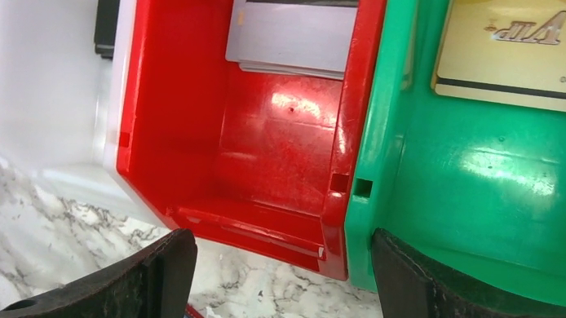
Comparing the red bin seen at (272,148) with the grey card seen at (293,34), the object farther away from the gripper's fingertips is the grey card.
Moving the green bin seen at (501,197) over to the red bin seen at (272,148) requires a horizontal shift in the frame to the left.
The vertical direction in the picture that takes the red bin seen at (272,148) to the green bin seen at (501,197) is down.
